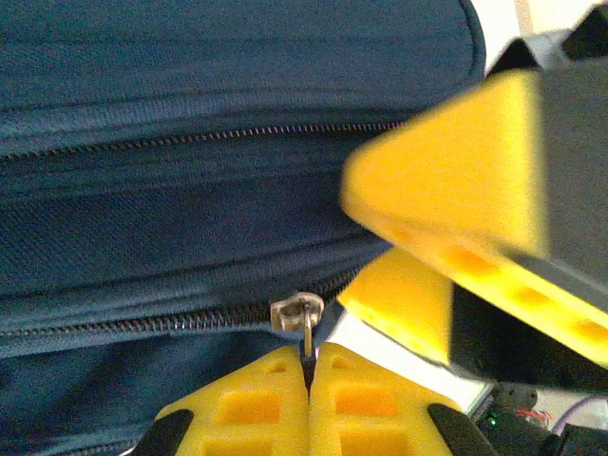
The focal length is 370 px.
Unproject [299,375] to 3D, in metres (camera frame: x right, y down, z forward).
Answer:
(-0.001, 0.030, 0.075)

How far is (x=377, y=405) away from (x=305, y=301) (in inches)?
1.09

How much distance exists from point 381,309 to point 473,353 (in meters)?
0.038

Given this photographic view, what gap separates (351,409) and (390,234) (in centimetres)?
3.6

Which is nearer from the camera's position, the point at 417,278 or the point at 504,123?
the point at 504,123

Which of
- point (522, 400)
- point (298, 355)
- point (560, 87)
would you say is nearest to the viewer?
point (560, 87)

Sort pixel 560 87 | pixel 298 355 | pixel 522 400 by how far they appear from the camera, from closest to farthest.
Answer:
pixel 560 87 → pixel 298 355 → pixel 522 400

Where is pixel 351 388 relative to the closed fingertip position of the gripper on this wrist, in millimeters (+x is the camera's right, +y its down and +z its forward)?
(7, -4, -22)

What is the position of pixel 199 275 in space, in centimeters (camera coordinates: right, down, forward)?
(-2.4, 1.1, 8.5)

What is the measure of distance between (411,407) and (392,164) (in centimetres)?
4.5

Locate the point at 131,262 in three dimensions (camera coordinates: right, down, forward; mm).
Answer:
(-38, 8, 81)

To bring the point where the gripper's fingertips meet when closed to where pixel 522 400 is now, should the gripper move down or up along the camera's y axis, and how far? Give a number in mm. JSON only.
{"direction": "down", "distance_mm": 175}

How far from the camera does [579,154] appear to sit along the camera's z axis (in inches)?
2.35

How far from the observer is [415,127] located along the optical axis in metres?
0.077

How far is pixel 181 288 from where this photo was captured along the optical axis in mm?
84

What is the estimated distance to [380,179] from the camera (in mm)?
77

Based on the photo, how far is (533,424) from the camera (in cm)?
39.1

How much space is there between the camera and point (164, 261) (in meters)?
0.083

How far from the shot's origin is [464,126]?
0.070 metres

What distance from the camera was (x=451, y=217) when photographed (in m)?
0.064

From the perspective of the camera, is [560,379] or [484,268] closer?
[484,268]

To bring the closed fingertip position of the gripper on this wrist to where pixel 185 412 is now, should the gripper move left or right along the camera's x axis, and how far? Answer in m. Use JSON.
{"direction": "left", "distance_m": 0.022}

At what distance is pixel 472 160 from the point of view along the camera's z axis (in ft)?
0.216

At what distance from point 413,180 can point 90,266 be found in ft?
0.225

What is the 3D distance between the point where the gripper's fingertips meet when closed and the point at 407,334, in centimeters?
6.0

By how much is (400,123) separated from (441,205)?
61mm
